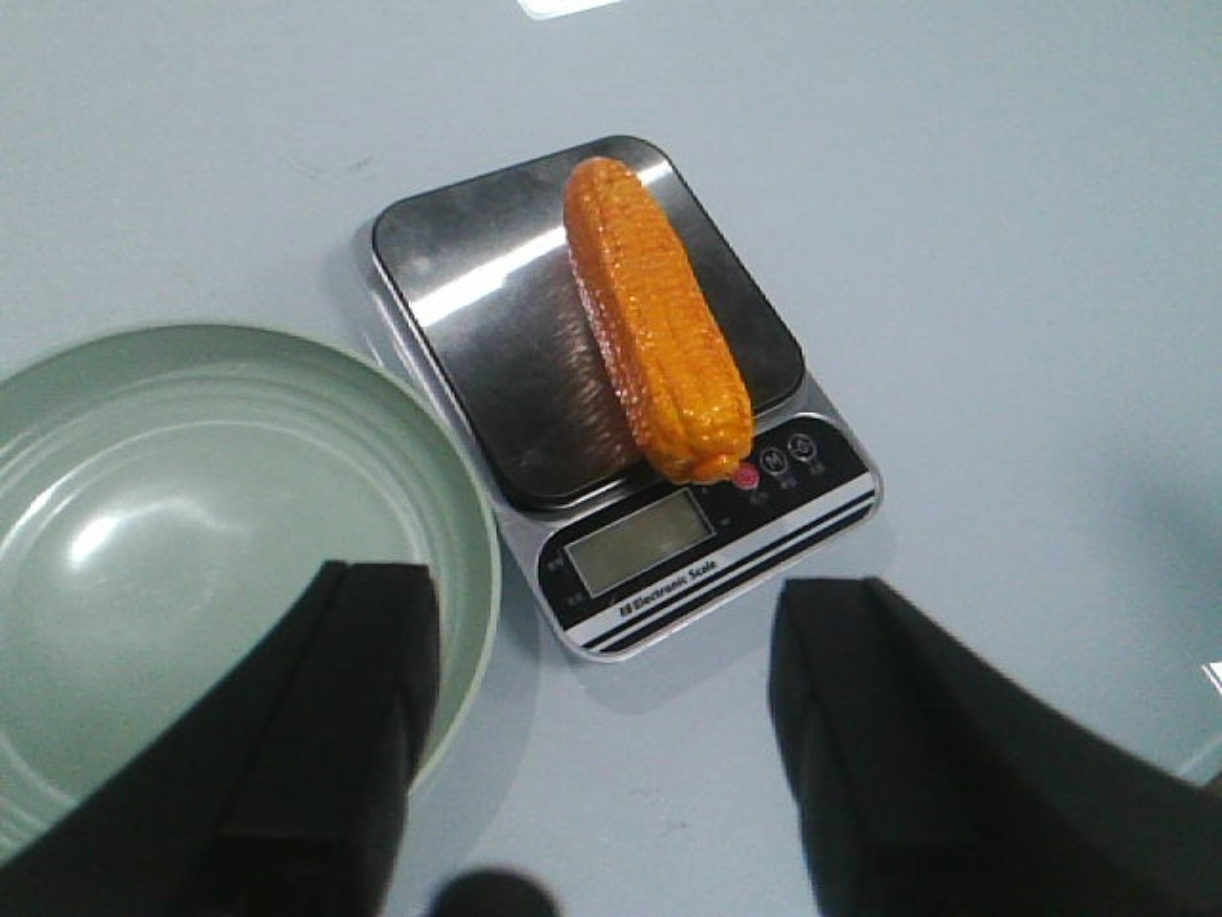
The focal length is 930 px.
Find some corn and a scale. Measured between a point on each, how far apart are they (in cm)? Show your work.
Corn: pixel (669, 358), depth ≈ 31.2 cm
Scale: pixel (625, 554), depth ≈ 33.4 cm
Offset in the image plane ≈ 7.0 cm
Depth offset = 33.4 - 31.2 = 2.2 cm
Distance = √(offset in the image plane² + depth offset²) = √(7.0² + 2.2²) = 7.3 cm
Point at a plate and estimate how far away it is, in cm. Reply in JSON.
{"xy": [188, 467], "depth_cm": 33.6}
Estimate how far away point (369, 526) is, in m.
0.338
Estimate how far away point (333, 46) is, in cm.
45.4
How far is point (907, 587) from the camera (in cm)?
37.8
